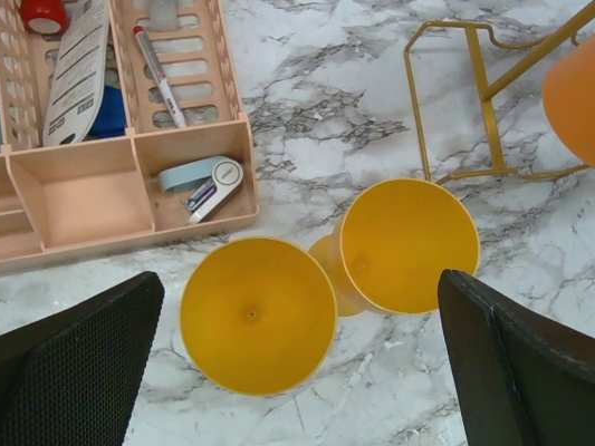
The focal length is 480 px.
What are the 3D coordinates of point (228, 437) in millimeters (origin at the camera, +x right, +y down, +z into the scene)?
(-56, 174, 395)

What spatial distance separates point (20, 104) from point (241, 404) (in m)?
0.293

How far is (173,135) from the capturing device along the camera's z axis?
0.354m

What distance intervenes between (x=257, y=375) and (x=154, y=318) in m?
0.140

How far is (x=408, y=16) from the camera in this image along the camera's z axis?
19.84 inches

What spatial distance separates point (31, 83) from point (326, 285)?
321 mm

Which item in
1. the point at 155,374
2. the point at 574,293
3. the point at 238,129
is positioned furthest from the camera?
the point at 574,293

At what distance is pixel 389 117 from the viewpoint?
1.561ft

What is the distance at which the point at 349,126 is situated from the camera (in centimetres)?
46.7

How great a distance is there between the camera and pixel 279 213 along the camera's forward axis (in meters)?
0.440

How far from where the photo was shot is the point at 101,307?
0.365ft

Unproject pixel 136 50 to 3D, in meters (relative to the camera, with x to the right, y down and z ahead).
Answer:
(-0.146, -0.157, 0.446)

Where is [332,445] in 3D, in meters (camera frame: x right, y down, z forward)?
(0.030, 0.187, 0.405)

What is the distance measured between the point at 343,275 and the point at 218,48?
27.0cm

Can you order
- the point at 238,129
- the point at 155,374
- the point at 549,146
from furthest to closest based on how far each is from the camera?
the point at 549,146, the point at 155,374, the point at 238,129

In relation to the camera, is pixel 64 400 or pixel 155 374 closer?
pixel 64 400

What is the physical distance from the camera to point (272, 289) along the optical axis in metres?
0.337

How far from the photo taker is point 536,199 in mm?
482

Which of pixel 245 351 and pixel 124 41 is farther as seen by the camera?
pixel 124 41

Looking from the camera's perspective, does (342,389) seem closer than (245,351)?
No

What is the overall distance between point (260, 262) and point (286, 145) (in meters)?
0.183

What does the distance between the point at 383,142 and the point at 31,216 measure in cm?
30.6

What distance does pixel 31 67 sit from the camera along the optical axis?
425mm
